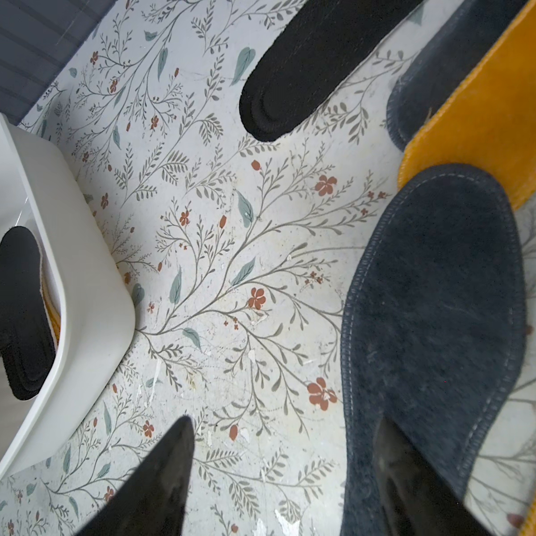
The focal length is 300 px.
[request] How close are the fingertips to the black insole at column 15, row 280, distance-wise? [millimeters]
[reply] About 442 millimetres.
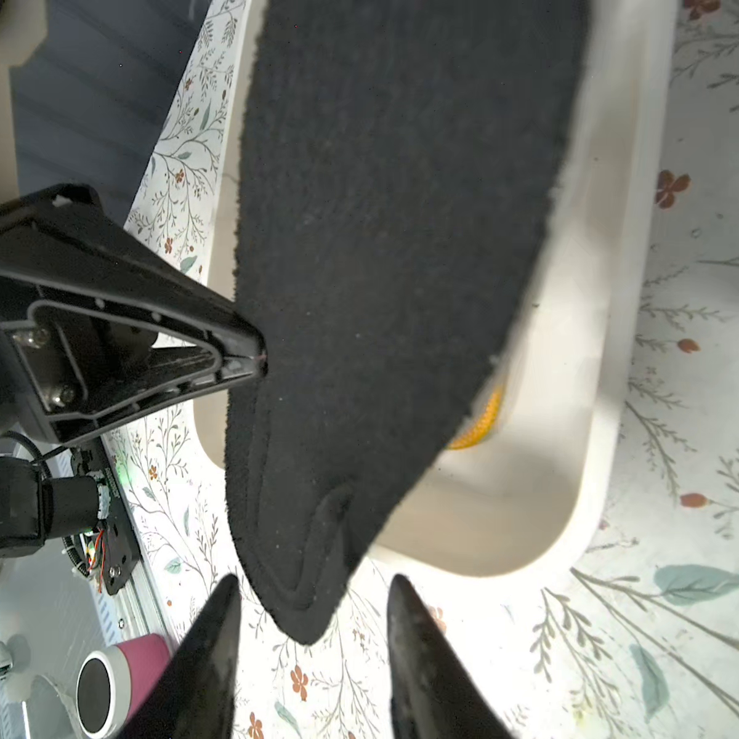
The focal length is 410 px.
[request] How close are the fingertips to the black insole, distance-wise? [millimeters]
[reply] About 92 millimetres.
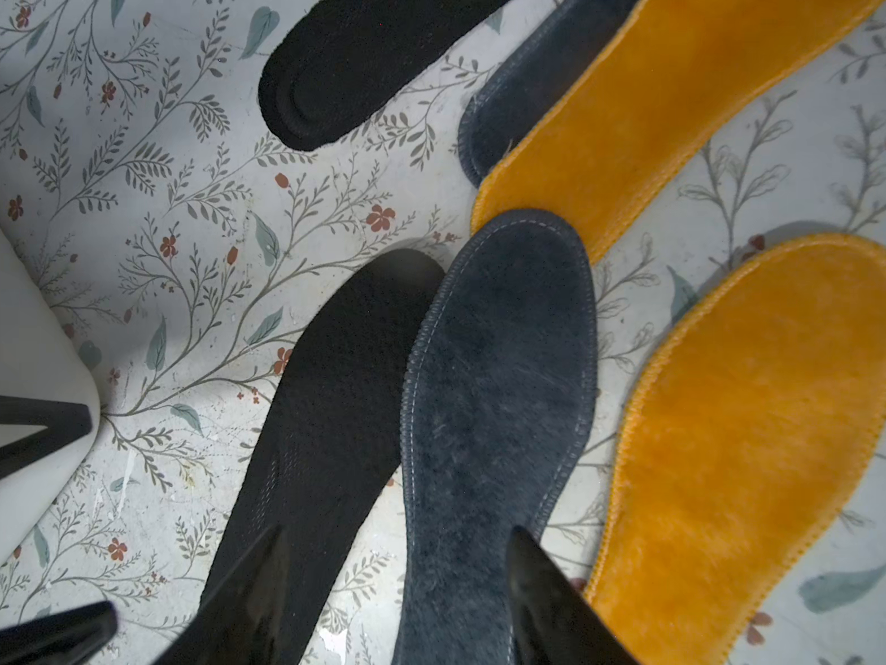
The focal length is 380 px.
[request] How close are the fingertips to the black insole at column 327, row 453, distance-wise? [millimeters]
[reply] About 112 millimetres.
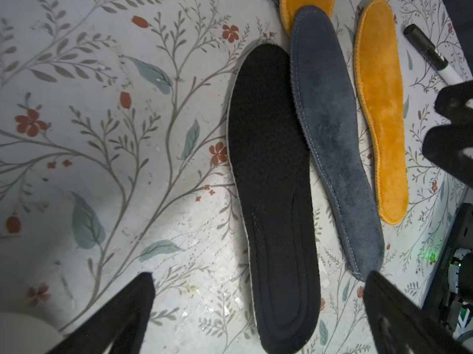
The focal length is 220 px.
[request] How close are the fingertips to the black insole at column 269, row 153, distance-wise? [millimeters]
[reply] About 103 millimetres.
